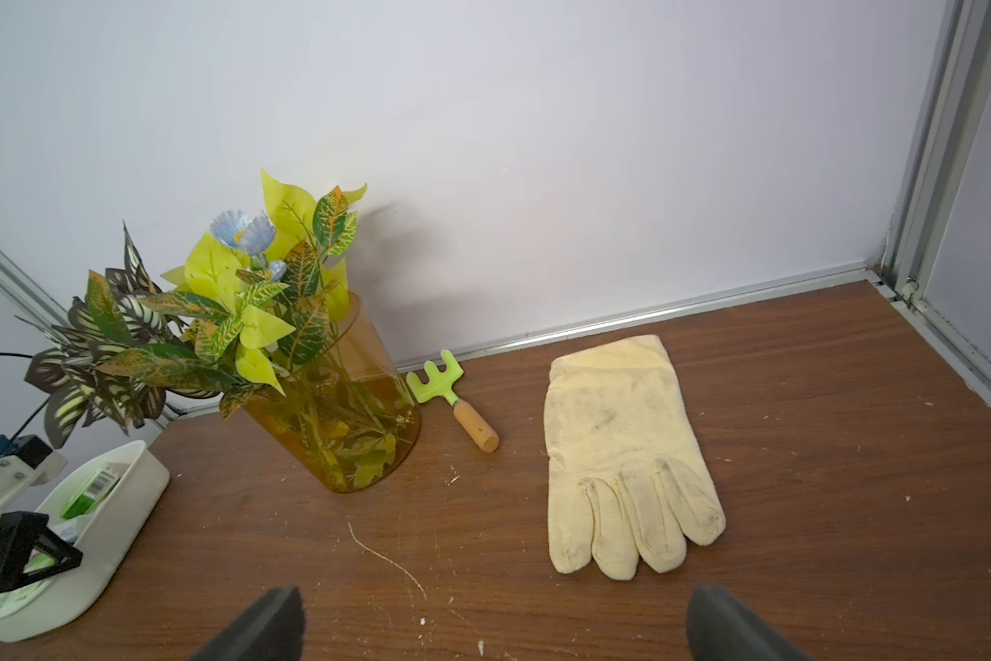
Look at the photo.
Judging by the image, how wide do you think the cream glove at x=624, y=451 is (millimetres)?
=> ~133 mm
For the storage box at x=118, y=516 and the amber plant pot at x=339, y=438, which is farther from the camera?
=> The storage box
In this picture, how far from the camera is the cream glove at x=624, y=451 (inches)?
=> ~15.0 in
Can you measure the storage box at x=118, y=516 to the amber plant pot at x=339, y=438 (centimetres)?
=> ~37.9 cm
